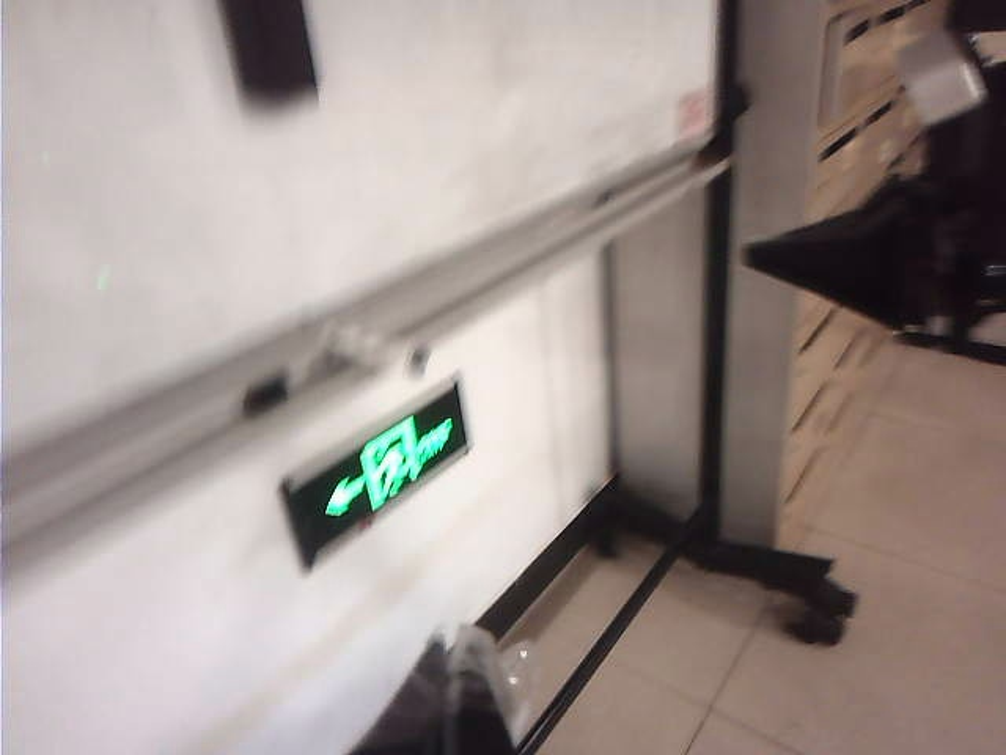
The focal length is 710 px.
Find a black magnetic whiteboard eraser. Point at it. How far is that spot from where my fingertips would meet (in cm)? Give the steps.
Where the fingertips would meet: at (446, 665), depth ≈ 9.5 cm
Black magnetic whiteboard eraser: at (269, 44), depth ≈ 48.1 cm
Ahead = object depth − fingertip depth = 48.1 − 9.5 = 38.6 cm
Right of the fingertips ≈ -15.6 cm
Down from the fingertips ≈ -26.2 cm
Distance = √(ahead² + right² + down²) = √(38.6² + (-15.6)² + (-26.2)²) = 49.2 cm
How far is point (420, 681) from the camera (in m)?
0.09
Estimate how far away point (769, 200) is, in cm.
113.0
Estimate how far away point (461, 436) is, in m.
1.28
